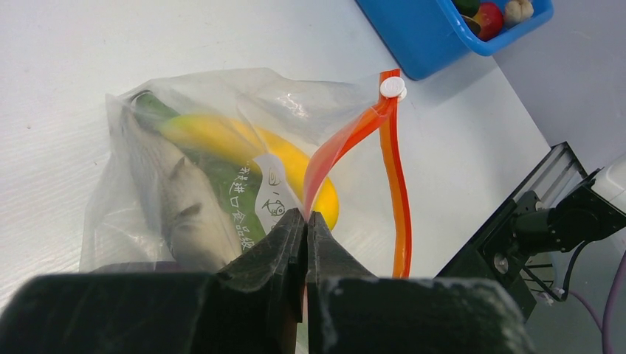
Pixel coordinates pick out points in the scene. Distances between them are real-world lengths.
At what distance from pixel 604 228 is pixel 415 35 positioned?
0.354 m

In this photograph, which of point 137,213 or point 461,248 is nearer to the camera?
point 137,213

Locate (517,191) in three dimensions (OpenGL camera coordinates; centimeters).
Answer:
(34.9, -1.8, -55.4)

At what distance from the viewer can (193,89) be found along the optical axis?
1.112 feet

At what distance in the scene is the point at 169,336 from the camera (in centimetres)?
3.0

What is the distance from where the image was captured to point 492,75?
2.079 feet

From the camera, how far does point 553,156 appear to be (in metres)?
0.647

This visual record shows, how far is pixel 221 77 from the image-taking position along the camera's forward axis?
14.24 inches

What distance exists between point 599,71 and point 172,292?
808 millimetres

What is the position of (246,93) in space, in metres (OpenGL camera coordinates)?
(-0.083, 0.104, -0.378)

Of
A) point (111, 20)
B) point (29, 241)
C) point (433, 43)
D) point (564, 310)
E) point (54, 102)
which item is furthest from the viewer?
point (564, 310)

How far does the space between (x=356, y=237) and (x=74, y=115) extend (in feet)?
1.011

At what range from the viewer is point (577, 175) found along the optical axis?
67.1 cm

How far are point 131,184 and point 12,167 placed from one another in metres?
0.085

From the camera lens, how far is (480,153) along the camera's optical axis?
1.768 ft

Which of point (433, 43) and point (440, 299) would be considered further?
point (433, 43)

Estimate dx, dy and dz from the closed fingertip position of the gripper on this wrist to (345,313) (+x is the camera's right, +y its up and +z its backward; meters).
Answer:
(0.008, 0.003, 0.118)

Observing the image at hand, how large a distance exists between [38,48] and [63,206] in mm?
151

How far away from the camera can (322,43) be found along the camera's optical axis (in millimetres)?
450

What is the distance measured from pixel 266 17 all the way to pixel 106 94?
0.223 m

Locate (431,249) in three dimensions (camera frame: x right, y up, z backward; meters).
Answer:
(0.153, -0.092, -0.427)

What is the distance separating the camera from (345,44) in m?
0.470

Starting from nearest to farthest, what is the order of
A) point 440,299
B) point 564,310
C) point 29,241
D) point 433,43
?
point 440,299 → point 29,241 → point 433,43 → point 564,310

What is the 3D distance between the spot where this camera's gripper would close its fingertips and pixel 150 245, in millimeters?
191

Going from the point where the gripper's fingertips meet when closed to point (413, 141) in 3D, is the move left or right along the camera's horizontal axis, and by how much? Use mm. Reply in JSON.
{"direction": "right", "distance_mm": 146}

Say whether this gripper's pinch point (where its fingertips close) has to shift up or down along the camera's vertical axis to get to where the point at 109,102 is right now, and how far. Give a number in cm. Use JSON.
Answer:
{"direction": "up", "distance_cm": 9.1}

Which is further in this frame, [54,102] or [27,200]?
[54,102]
